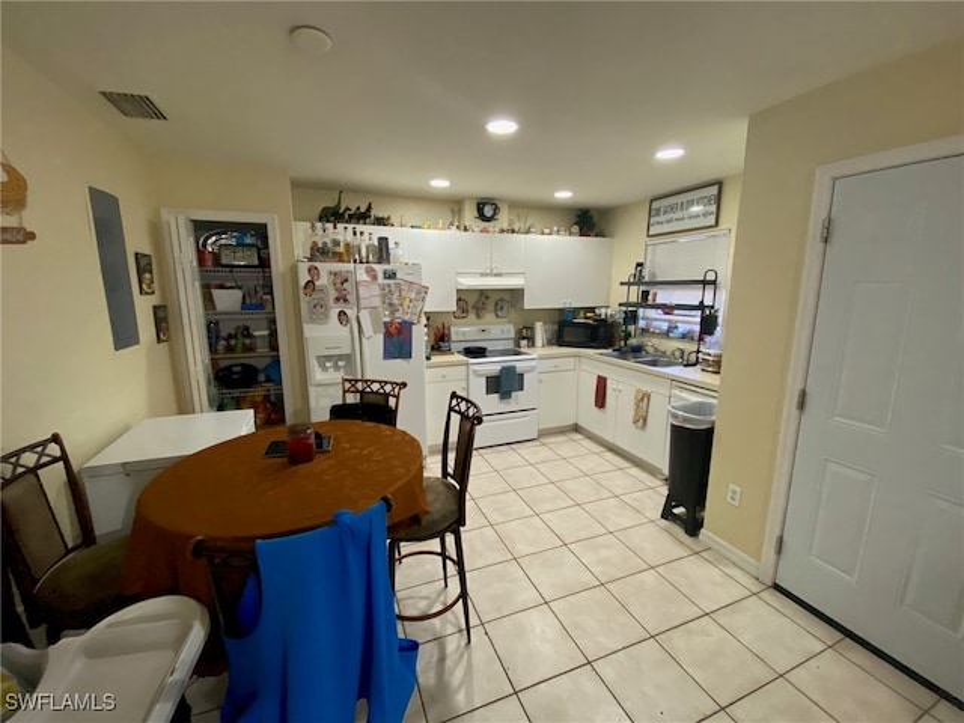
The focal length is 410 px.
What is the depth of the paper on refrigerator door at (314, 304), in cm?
303.7
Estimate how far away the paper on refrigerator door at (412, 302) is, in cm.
328.5
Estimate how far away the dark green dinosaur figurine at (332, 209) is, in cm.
344.5
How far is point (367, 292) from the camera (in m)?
3.156
